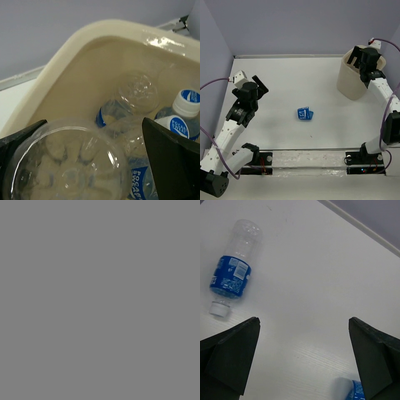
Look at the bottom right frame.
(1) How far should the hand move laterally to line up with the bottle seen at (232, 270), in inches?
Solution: Left 5.6 inches
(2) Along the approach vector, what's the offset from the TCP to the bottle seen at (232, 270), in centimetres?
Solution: 15.8 centimetres
